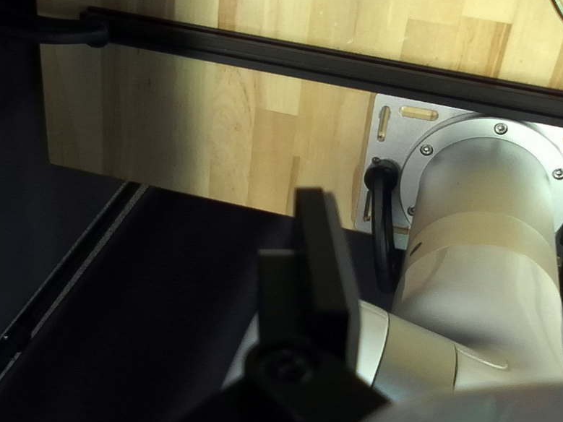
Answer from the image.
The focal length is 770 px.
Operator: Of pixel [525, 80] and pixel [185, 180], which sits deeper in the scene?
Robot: pixel [185, 180]
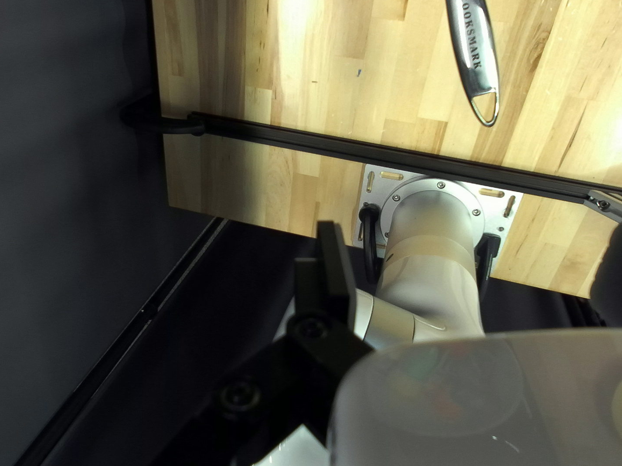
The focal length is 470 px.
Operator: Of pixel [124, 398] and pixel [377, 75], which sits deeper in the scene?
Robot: pixel [124, 398]
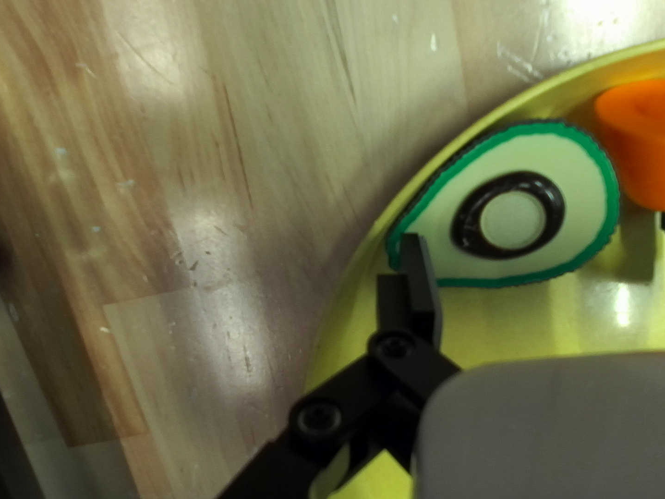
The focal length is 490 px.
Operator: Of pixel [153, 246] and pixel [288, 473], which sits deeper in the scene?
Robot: pixel [153, 246]
